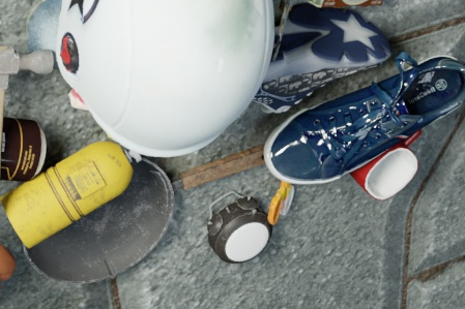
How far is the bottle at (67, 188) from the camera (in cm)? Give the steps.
Edge pixels: (11, 225), (128, 155)
True size ≈ 16.0 cm
Size in pixels = sqrt((128 - 11)^2 + (225 - 155)^2) = 136 px
Focal length ≈ 950 px
Depth = focal length * true size / size in pixels = 950 * 16.0 / 136 = 111.8 cm
